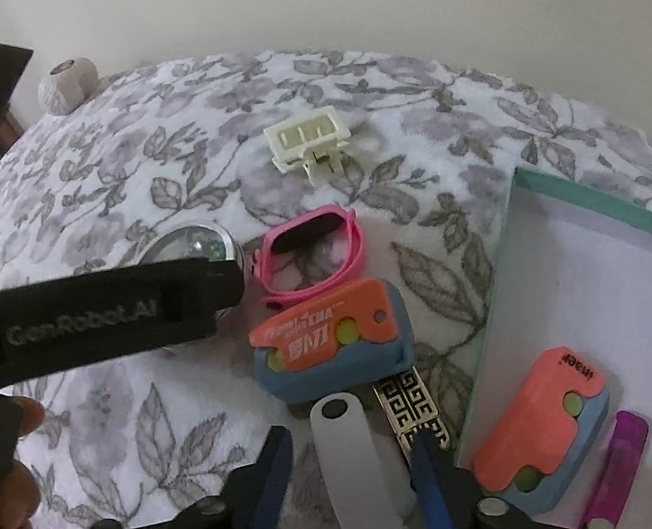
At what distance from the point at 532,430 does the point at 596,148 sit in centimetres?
23.5

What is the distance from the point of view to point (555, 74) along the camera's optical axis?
0.919 feet

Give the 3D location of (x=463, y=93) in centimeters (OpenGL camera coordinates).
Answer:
(11.1, 15.1, -27.7)

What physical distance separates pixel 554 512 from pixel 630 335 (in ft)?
0.326

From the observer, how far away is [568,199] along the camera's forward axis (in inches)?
6.93

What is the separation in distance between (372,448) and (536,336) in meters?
0.101

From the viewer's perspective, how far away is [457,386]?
5.87 inches

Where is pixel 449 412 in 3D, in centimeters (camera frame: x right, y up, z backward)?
(5.3, -6.2, -14.3)

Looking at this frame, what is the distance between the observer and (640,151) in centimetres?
21.9

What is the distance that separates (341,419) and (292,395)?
1.47 inches

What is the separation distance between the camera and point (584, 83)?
26.8 cm

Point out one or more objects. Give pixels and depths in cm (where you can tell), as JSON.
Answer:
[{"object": "purple tube", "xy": [618, 467], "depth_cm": 10.2}, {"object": "pink strap", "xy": [311, 254], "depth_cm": 20.4}, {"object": "flat grey stick", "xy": [355, 481], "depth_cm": 9.9}, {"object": "teal-rimmed tray", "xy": [497, 300]}]

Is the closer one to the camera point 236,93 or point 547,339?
point 547,339

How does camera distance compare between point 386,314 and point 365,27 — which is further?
point 365,27

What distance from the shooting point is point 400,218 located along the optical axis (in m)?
0.208

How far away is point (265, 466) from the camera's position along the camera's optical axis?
88 mm

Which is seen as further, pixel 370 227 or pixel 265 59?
pixel 265 59

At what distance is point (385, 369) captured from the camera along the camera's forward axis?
0.428 ft
